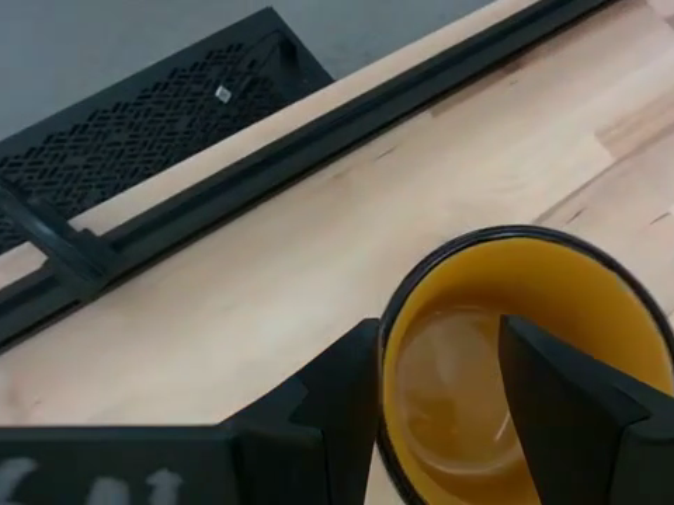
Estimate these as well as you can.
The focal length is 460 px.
Query: Is the target, the mug located at x=559, y=293, left or right of where the fingers are? Use a full sentence.
Result: Relative to the gripper, the mug located at x=559, y=293 is on the right.
Query: Could you tell me how far to the left or right the black rail located at x=294, y=140 is from the fingers? I need it in cm. A rough figure will do. Use a full sentence.
Result: Measured sideways from the fingers, the position of the black rail located at x=294, y=140 is 7 centimetres left.
Query: Determine if the end effector, advanced 10 centimetres along its pointing direction, would still be short of the mug located at x=559, y=293.
Result: nope
